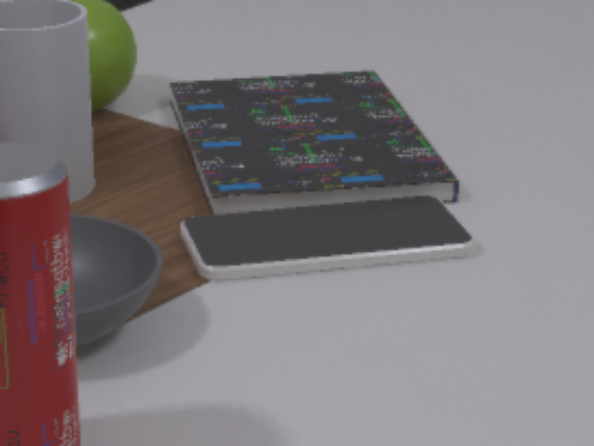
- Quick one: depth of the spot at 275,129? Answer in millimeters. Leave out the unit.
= 1036
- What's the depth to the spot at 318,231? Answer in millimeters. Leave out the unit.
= 903
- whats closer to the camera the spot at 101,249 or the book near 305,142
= spot at 101,249
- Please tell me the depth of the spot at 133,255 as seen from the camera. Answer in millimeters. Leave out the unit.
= 832
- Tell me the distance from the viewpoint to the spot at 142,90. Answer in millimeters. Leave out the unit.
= 1150
